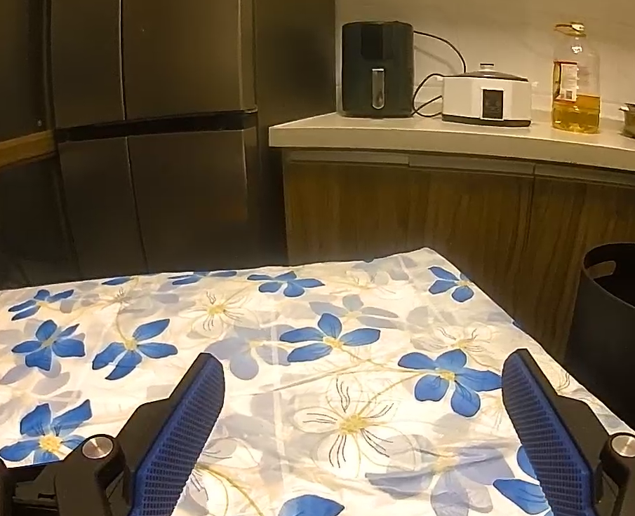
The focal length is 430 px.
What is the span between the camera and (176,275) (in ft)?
2.04

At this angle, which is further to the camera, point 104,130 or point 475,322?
point 104,130

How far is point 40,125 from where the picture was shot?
3.883ft

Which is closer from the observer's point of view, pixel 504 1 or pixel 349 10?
pixel 504 1

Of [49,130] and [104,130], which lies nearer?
[104,130]

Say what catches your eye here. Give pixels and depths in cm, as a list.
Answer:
- grey fridge (168, 23): 87.9 cm
- cloth (238, 352): 41.9 cm

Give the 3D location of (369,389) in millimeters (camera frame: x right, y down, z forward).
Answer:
(43, 113, 359)

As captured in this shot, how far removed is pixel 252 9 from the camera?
33.97 inches

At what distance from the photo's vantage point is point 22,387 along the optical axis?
34.4cm

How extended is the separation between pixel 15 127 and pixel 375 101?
1146 mm

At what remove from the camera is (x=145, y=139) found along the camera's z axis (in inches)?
40.06

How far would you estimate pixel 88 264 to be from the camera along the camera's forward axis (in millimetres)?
1274

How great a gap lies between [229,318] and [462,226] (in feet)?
2.23

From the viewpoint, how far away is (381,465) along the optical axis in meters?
0.28

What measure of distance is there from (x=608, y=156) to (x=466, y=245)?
15.87 inches

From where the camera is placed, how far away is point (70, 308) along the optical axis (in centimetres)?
50.4

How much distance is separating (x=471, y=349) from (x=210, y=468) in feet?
0.92

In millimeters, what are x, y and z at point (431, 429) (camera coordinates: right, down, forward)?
(87, 135, 313)
